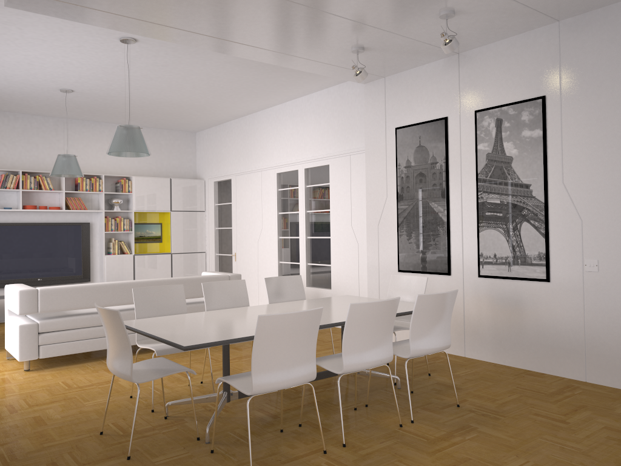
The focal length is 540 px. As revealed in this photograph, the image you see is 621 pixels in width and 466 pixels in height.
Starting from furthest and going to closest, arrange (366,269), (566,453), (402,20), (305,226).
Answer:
(305,226), (366,269), (402,20), (566,453)

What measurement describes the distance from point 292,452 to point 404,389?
160cm

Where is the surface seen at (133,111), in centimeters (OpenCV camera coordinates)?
(-305, -189, 927)

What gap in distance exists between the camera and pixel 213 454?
339cm

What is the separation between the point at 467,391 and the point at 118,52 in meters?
5.20

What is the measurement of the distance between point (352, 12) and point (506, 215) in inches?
98.7

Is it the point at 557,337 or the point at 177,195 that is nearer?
the point at 557,337

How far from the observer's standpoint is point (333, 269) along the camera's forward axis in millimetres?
7838

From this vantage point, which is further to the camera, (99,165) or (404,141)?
(99,165)

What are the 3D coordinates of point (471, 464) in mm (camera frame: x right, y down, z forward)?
(955, 1438, 3188)

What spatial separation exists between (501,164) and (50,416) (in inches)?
184

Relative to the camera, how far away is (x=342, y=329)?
4.78m

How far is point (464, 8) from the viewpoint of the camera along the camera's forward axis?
15.5ft

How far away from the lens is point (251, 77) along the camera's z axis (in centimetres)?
734

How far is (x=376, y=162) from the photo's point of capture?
6.91 meters

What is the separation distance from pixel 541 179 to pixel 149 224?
7608 mm

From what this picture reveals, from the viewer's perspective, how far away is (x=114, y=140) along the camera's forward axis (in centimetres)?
564

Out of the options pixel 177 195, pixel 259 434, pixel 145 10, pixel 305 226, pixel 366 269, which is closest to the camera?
pixel 259 434

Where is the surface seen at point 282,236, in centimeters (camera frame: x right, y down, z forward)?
(-46, 24, 891)

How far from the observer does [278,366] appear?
10.4 ft

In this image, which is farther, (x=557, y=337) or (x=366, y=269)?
(x=366, y=269)

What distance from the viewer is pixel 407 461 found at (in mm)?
3245

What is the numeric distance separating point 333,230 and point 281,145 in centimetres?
190
